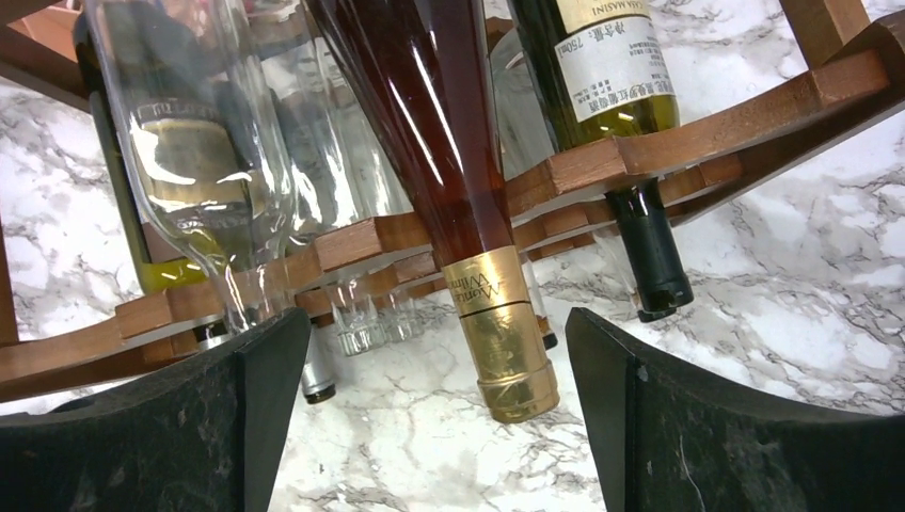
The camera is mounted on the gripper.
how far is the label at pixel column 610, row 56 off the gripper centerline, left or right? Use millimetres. right: 89
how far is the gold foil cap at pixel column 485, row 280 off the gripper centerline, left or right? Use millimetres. right: 16
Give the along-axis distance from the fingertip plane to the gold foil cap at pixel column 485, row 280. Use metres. 0.018
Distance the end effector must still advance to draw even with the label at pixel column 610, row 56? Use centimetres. 15.9
